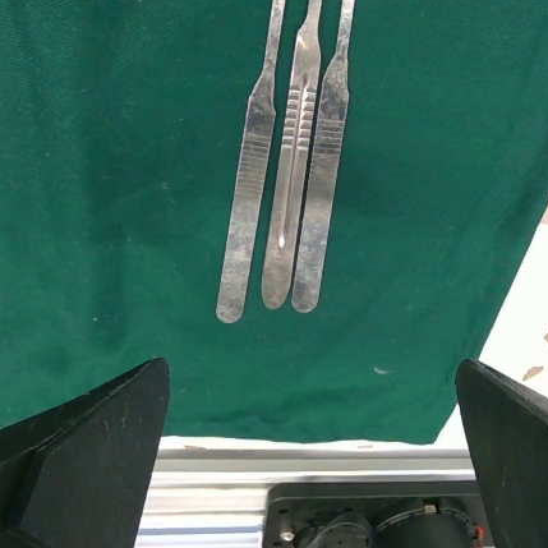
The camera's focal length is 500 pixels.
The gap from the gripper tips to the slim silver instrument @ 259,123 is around eight centimetres.
